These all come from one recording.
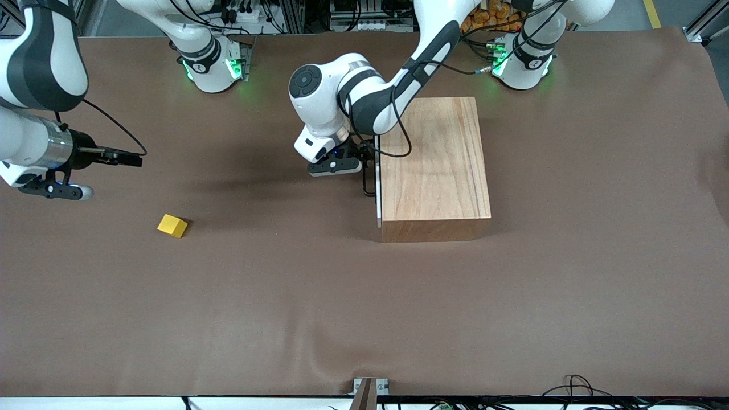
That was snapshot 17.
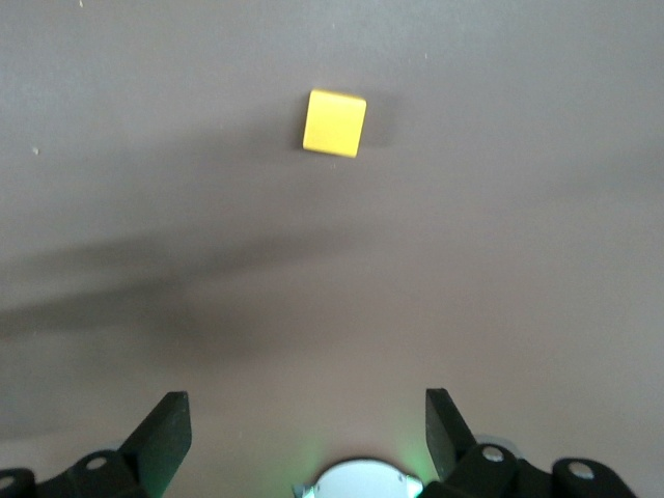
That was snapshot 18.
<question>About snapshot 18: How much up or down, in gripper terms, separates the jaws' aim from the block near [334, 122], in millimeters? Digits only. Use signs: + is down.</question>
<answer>-152</answer>
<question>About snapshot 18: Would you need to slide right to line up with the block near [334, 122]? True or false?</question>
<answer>True</answer>
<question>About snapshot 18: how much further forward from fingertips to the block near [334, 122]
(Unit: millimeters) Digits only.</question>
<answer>223</answer>
